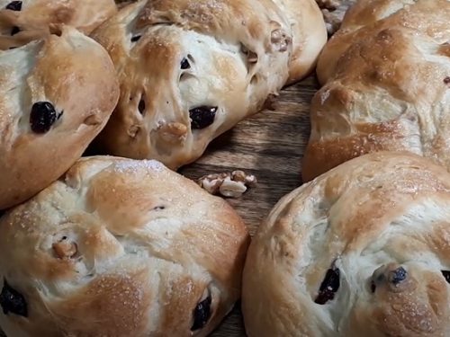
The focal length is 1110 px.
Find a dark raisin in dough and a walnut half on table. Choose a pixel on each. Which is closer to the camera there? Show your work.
Dark raisin in dough: pixel (328, 287), depth: about 39.6 cm
Walnut half on table: pixel (228, 183), depth: about 47.6 cm
Comparison: 39.6 < 47.6
Closer to the camera: dark raisin in dough
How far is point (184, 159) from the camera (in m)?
0.476
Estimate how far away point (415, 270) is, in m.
0.386
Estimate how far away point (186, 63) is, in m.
0.467
